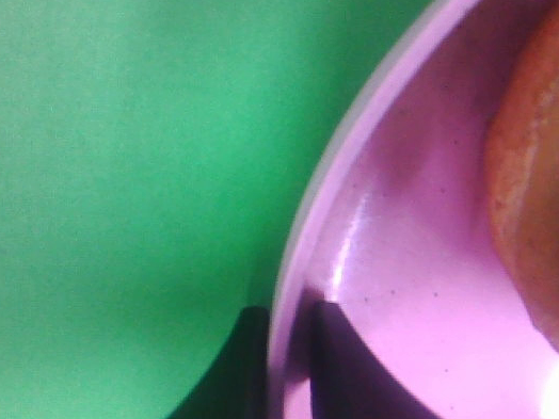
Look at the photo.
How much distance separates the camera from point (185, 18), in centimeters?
The depth is 10.3 cm.
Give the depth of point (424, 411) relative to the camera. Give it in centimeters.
That's 7.6 cm.
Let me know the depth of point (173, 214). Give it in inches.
Around 4.5 in.
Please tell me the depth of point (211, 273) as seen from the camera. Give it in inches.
Maybe 4.7 in.
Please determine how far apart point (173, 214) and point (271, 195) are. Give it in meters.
Straight line: 0.021 m.
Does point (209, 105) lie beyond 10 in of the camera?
No
